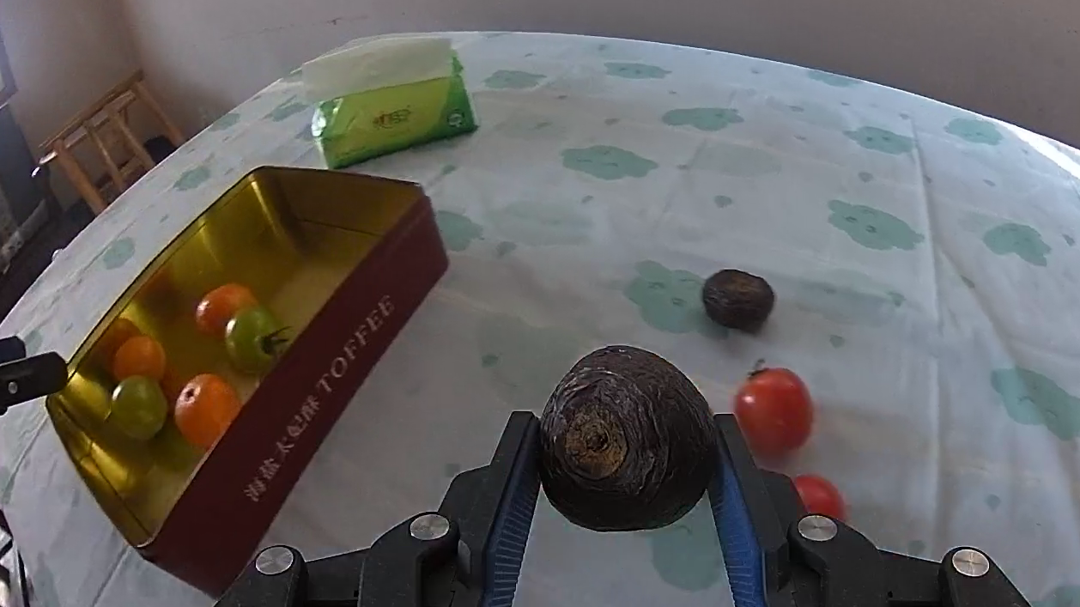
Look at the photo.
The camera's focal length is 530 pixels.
Passing an item from the spot of the red tomato located at (821, 496) to the spot of the dark brown wrinkled fruit located at (629, 442), which image direction does it move: right or left?
1: left
2: right
1
Someone named the side of the red tomato located at (821, 496) that the dark brown wrinkled fruit located at (629, 442) is on and got it right. Which side did they name, right or left?
1: left
2: right
1
Imagine walking toward the camera from a point far beyond both objects along its line of sight. Which would you reach second, the dark brown wrinkled fruit located at (629, 442) or the red tomato located at (821, 496)?
1: the dark brown wrinkled fruit
2: the red tomato
1
